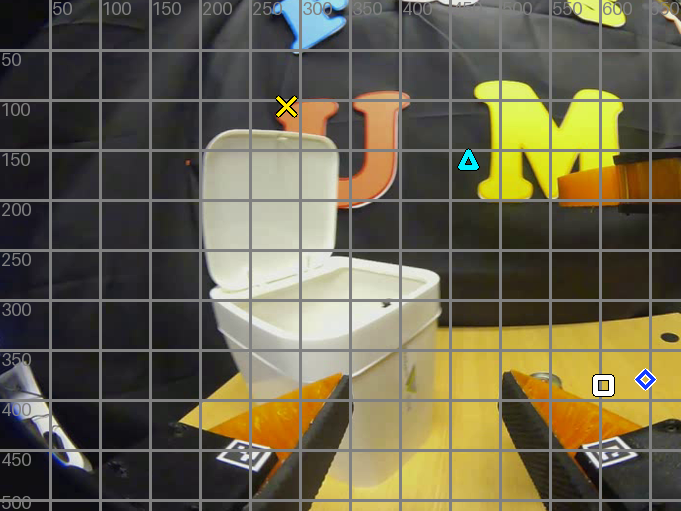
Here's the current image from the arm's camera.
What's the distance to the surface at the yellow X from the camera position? Roughly 66.8 cm.
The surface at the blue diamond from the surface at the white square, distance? 9.9 cm or so.
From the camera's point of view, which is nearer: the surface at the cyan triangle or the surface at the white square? I'd say the surface at the white square.
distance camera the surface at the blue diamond 30.5 cm from the camera.
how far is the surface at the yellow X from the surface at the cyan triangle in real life They're about 45.2 cm apart.
